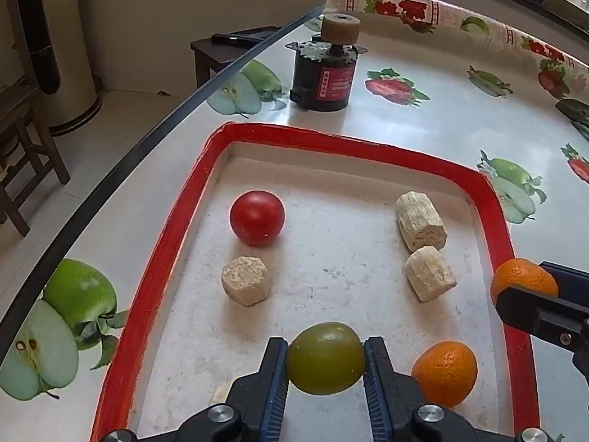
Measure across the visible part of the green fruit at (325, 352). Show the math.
Physical span ≈ 2.5 cm
Edges: (325, 322), (325, 395)
Span in the image = 395 - 322 = 73 px
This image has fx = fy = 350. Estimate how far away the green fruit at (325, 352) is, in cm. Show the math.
Distance = focal length · physical span / span in the image = 350 · 2.5 / 73 = 12.0 cm
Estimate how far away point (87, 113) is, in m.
1.412
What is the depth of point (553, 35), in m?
0.872
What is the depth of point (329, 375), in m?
0.108
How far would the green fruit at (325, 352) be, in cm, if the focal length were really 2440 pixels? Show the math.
Distance = focal length · physical span / span in the image = 2440 · 2.5 / 73 = 83.6 cm
